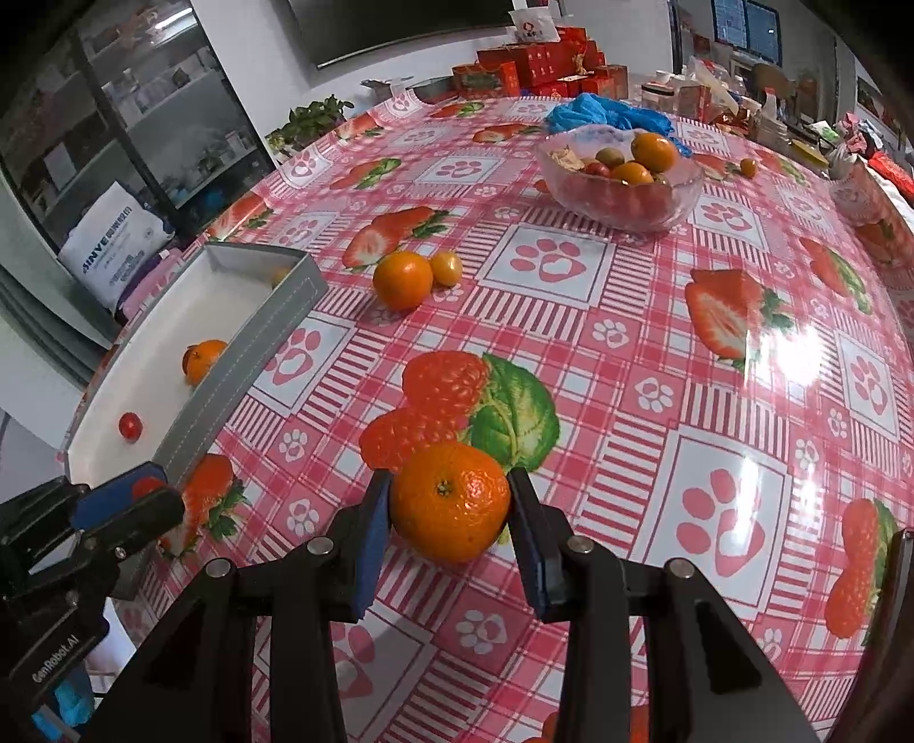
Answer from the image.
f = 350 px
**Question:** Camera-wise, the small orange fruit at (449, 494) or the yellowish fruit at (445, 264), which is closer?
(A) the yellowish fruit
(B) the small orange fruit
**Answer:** (B) the small orange fruit

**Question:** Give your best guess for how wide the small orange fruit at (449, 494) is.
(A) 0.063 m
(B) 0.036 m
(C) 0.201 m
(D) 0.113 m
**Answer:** (B) 0.036 m

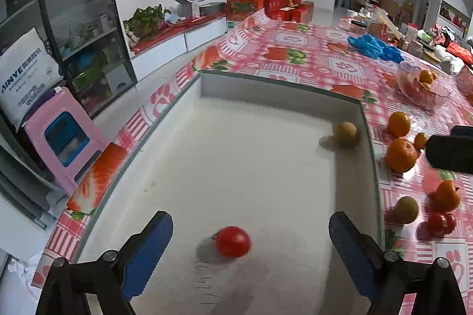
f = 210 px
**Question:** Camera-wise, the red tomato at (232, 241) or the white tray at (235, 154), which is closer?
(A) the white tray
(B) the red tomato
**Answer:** (B) the red tomato

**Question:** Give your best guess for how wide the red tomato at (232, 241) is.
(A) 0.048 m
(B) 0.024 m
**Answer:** (B) 0.024 m

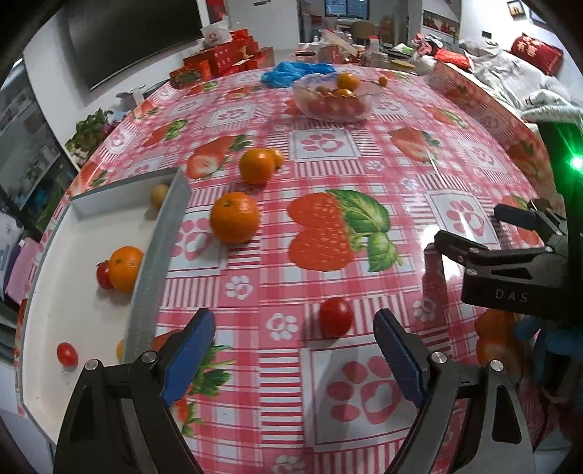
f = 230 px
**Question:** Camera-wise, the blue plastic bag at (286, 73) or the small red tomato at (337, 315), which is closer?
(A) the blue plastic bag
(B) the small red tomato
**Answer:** (B) the small red tomato

